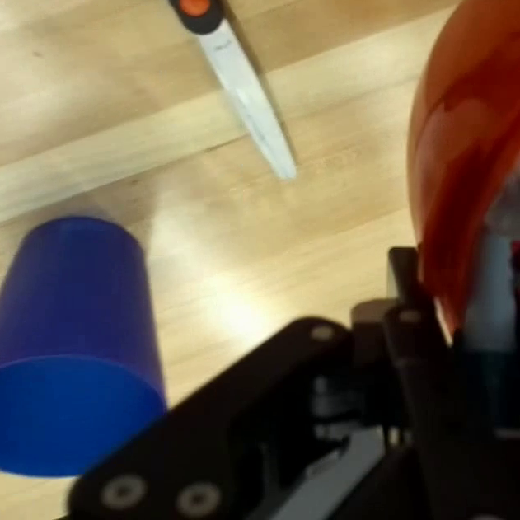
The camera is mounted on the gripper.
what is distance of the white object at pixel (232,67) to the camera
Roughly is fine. ~26 cm
